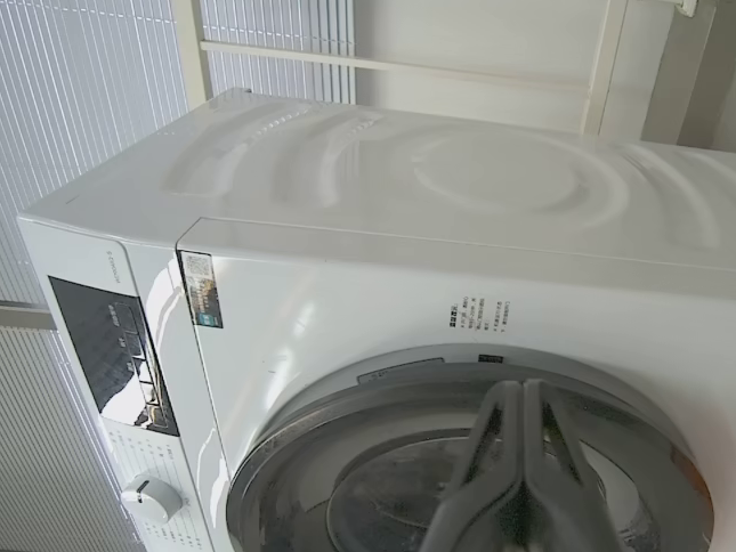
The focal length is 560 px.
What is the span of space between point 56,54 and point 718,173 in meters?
1.52

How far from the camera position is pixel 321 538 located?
0.59 meters

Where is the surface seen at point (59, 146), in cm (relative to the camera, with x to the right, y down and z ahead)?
(-77.1, -32.0, 169.7)

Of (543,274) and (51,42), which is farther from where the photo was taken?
(51,42)

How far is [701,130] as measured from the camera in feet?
3.55

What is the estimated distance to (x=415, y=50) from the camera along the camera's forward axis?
137.4 centimetres

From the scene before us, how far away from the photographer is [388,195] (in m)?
0.57

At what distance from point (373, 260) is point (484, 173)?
0.24m

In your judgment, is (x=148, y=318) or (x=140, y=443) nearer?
(x=148, y=318)

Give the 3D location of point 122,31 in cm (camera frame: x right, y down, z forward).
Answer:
(-54.5, -55.2, 151.7)

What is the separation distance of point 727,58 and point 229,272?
1.05 meters

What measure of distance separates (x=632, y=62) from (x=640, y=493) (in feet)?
3.69

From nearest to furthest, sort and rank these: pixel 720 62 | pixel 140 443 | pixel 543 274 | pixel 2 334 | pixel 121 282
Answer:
pixel 543 274
pixel 121 282
pixel 140 443
pixel 720 62
pixel 2 334

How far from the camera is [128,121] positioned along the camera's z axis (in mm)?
1622

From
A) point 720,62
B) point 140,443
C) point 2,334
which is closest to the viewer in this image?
point 140,443

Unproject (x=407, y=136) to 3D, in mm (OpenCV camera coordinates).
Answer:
(52, -177, 753)

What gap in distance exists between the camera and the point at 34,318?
192.9 cm

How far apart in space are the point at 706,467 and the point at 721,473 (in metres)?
0.02

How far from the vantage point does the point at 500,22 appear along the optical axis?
51.03 inches

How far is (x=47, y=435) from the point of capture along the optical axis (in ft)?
7.09

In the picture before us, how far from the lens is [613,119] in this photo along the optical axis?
1334 millimetres

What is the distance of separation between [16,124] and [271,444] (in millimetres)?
1524
